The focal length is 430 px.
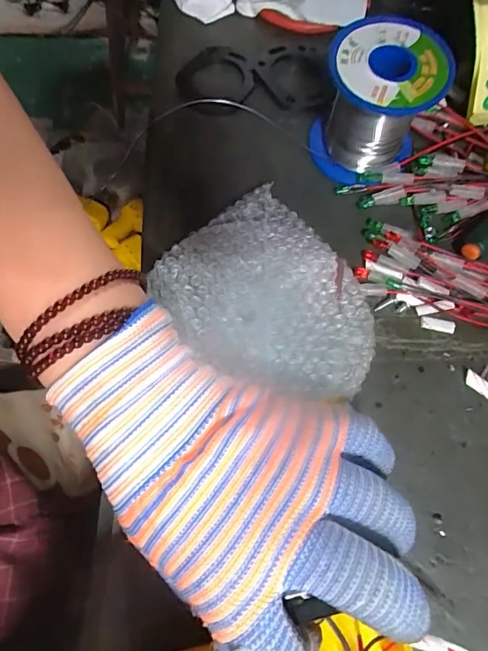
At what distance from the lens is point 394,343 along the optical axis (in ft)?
0.79

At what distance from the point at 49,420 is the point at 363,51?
32.8 centimetres

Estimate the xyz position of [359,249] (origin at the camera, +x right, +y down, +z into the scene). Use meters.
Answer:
(0.071, -0.047, 0.266)

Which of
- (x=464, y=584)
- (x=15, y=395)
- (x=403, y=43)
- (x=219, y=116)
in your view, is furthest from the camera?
(x=15, y=395)

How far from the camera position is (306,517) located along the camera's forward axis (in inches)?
5.70

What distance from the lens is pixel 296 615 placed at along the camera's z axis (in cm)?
15.4

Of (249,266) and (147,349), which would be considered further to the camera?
(249,266)

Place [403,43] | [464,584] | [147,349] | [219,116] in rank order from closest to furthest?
[147,349], [464,584], [403,43], [219,116]

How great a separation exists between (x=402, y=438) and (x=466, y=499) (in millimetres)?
41

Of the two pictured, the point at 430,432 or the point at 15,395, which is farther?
the point at 15,395

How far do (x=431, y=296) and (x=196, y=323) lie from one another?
0.14 meters

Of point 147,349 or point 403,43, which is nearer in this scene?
point 147,349

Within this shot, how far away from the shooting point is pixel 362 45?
0.767 feet

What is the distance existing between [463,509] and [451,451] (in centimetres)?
2.8

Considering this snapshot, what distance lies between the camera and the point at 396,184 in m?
0.27

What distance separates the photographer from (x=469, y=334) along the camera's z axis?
244 millimetres

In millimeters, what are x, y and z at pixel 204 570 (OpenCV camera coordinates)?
(-13, 80, 140)

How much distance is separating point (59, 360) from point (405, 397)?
0.17 m

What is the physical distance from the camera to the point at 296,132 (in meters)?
0.28

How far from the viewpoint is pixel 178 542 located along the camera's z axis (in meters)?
0.15

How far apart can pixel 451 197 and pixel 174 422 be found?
0.712 ft

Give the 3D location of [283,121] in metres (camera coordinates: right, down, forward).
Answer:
(0.026, -0.136, 0.286)

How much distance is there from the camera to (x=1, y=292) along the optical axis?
6.56 inches
